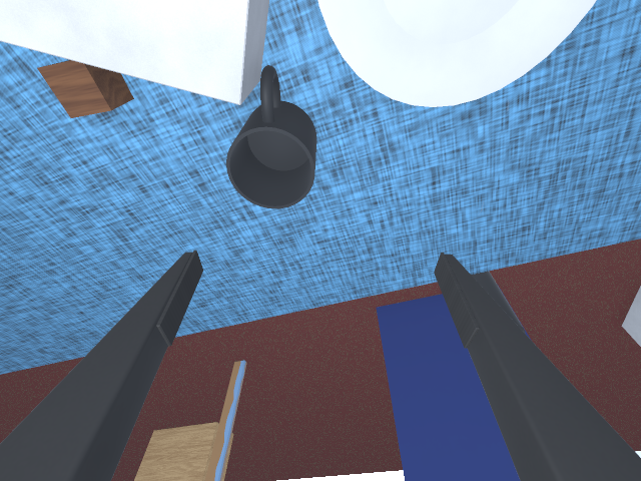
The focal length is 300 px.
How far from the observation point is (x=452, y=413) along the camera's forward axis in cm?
119.0

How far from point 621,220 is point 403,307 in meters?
1.32

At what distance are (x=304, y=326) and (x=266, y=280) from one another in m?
1.44

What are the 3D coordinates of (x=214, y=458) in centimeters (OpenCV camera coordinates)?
(-58.2, 120.0, 164.2)

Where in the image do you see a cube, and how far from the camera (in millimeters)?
(85, 87), 253 millimeters

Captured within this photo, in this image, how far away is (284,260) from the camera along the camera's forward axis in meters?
0.43

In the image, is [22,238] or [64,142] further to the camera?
[22,238]

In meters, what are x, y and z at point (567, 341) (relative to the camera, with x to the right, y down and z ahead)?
(1.564, 0.638, 1.889)

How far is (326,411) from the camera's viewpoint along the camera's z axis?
8.528ft

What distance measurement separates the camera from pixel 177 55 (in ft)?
0.65

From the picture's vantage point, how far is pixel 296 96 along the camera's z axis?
29.3cm

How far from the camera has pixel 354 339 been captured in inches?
74.89

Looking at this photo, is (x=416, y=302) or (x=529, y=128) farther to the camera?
(x=416, y=302)

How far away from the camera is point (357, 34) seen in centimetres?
24.9

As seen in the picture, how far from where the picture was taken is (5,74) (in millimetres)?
283

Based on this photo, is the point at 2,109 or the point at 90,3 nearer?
the point at 90,3

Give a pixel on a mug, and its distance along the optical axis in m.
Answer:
(273, 154), 0.326 m

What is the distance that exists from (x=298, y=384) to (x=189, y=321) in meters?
2.02

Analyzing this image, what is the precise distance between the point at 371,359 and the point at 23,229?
1994mm
